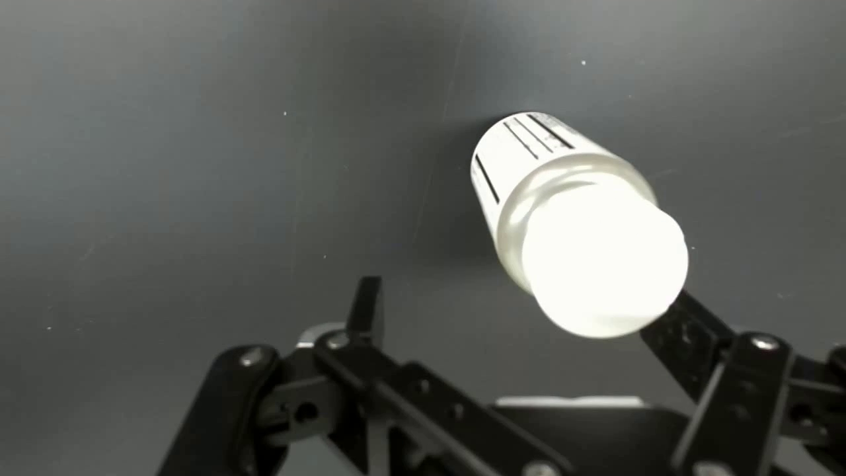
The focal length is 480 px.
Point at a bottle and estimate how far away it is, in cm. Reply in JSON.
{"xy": [589, 242], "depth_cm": 12.4}
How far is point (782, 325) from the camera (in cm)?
26.6
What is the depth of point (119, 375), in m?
0.27
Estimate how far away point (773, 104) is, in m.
0.22
